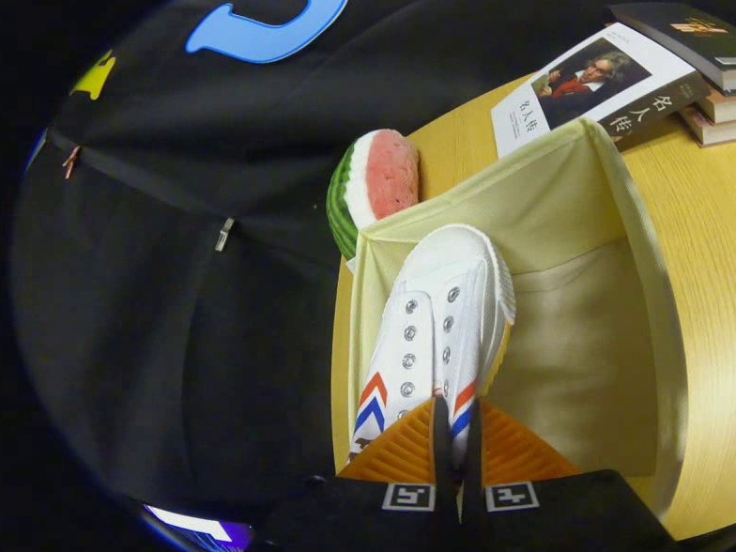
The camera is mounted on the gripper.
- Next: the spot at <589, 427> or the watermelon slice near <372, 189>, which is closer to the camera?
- the spot at <589, 427>
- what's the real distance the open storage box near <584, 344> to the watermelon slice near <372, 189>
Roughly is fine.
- 35 centimetres
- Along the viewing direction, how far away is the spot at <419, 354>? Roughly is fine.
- 15 centimetres
